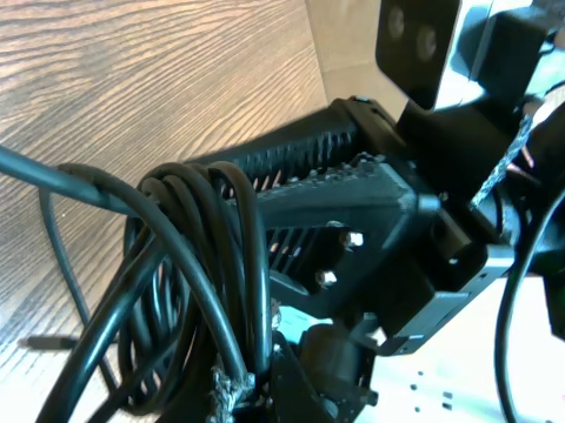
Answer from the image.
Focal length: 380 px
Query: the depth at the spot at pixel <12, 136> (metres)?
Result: 0.24 metres
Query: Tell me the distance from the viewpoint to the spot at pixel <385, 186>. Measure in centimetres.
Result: 13 centimetres
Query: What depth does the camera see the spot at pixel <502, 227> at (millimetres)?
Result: 162 millimetres
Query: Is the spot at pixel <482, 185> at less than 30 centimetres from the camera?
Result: yes
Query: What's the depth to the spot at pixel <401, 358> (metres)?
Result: 0.37 metres
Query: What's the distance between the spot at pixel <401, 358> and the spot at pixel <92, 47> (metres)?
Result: 0.38 metres
